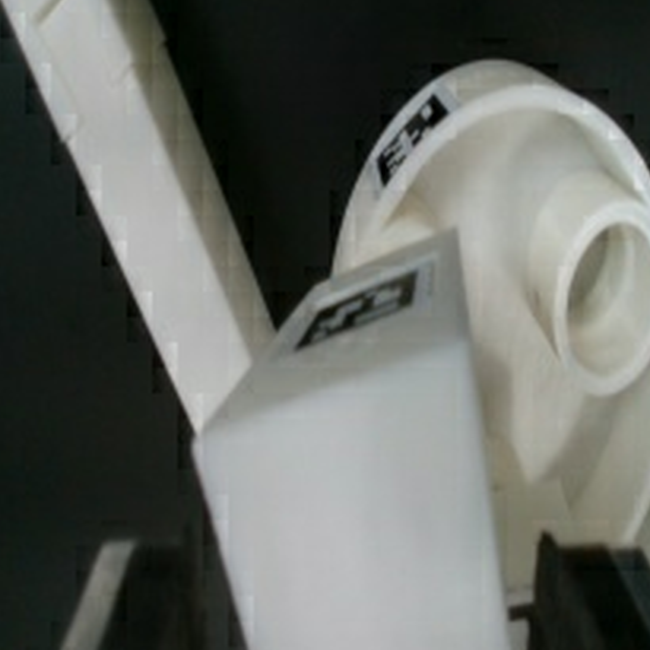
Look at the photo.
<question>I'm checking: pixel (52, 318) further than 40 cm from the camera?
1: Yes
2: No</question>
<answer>2: No</answer>
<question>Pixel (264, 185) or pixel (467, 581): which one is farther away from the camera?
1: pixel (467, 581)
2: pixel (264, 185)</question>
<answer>2: pixel (264, 185)</answer>
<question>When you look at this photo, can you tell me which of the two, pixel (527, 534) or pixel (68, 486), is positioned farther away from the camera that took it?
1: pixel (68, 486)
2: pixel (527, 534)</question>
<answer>1: pixel (68, 486)</answer>
